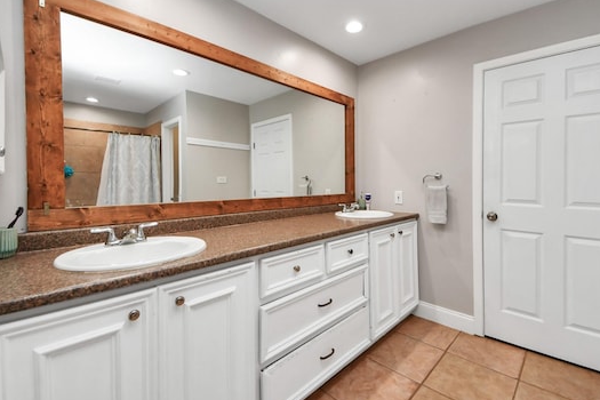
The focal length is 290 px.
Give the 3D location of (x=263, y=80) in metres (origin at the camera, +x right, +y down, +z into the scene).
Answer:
(-0.25, -0.85, 2.01)

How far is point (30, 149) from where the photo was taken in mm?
1256

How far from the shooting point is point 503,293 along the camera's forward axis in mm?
1958

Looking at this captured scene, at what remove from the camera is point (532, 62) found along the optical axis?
5.70 ft

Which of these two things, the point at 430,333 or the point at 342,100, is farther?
the point at 342,100

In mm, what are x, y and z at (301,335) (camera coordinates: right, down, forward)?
(15, 652, 1437)

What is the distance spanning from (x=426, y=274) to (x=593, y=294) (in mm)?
1012

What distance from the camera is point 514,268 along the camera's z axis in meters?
1.89

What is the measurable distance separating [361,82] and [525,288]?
214 centimetres

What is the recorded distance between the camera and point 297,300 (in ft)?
4.66

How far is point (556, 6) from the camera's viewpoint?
1633 millimetres

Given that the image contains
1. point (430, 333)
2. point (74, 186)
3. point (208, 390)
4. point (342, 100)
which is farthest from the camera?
point (342, 100)

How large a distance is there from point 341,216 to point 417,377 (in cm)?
111

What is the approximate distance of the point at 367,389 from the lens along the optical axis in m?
1.64

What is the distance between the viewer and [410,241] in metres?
2.26

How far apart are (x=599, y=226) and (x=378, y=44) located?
77.6 inches

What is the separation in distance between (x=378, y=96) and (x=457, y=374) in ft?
7.18

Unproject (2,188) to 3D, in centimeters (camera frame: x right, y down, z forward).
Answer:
(-115, -5, 122)

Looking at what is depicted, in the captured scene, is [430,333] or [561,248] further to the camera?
[430,333]

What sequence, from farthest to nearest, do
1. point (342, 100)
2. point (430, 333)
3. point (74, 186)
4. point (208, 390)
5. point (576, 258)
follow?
point (342, 100) → point (430, 333) → point (576, 258) → point (74, 186) → point (208, 390)

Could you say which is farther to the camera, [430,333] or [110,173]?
[430,333]

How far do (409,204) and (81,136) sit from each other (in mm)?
2219

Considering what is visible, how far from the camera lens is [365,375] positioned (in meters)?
1.75
